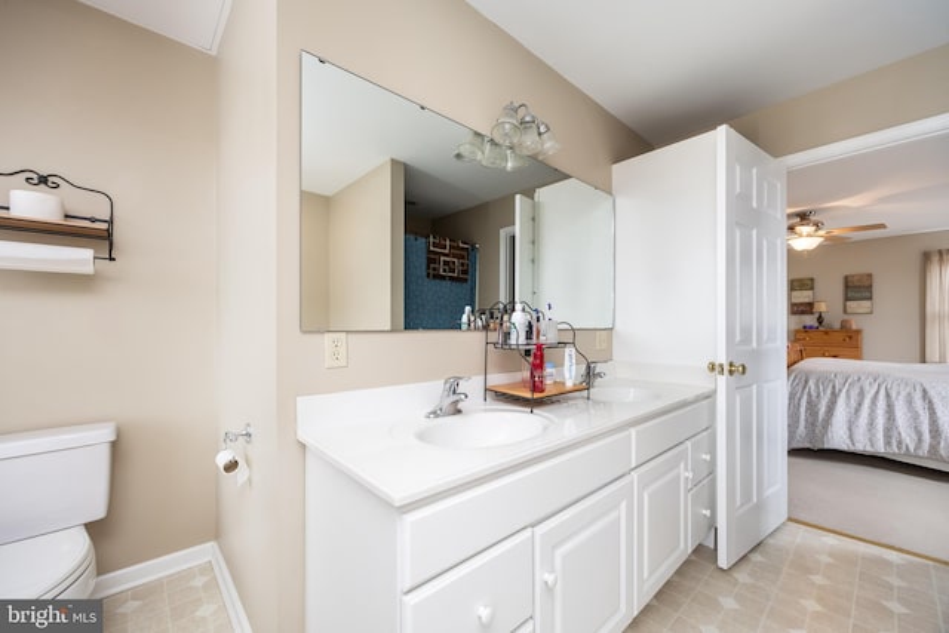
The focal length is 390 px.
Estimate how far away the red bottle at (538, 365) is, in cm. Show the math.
Endpoints: (537, 343), (537, 393)
Real size: about 19.2 cm
Size in the image = 393 - 343 = 50 px
Depth = focal length * real size / size in the image = 390 * 19.2 / 50 = 149.8 cm
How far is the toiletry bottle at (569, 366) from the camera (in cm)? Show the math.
Endpoints: (569, 345), (569, 387)
Real size: about 18.0 cm
Size in the image = 387 - 345 = 42 px
Depth = focal length * real size / size in the image = 390 * 18.0 / 42 = 167.1 cm
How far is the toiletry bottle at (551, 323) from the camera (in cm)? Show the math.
Endpoints: (550, 302), (550, 343)
Real size: about 17.4 cm
Size in the image = 343 - 302 = 41 px
Depth = focal length * real size / size in the image = 390 * 17.4 / 41 = 165.5 cm
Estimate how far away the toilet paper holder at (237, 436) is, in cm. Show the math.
Endpoints: (223, 438), (253, 433)
Real size: about 10.7 cm
Size in the image = sqrt((253 - 223)^2 + (438 - 433)^2) = 30 px
Depth = focal length * real size / size in the image = 390 * 10.7 / 30 = 139.1 cm
